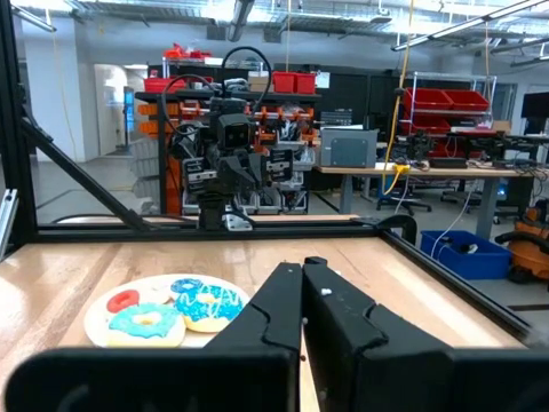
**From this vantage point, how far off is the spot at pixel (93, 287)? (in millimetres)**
529mm.

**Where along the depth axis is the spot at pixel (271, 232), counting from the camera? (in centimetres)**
The camera is 77cm from the spot at pixel (271, 232).

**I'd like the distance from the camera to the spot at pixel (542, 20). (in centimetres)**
I'd estimate 480cm.

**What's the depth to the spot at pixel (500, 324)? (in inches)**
It's about 19in away.

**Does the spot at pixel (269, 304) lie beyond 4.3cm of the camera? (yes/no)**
Yes

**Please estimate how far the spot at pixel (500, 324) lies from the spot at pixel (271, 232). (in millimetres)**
Around 424mm, point to point.

